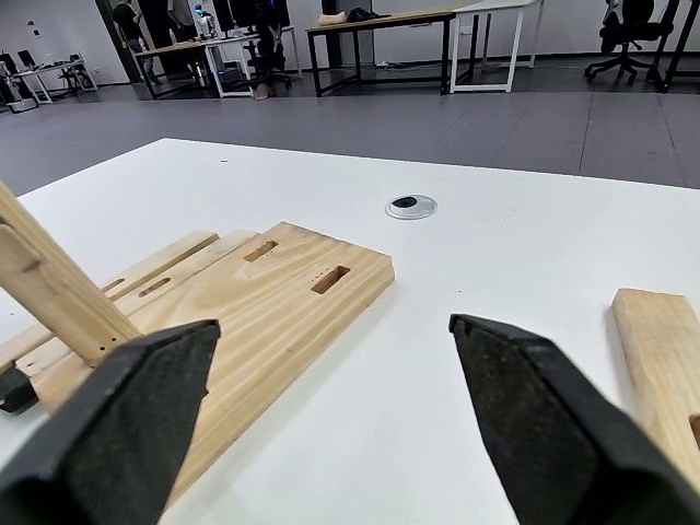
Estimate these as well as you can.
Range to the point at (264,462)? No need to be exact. 7 inches.
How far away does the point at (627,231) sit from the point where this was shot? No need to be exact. 11 inches.
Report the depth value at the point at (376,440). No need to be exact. 7 inches.
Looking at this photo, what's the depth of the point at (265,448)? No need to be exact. 7 inches.
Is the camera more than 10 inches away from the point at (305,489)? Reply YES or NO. NO.
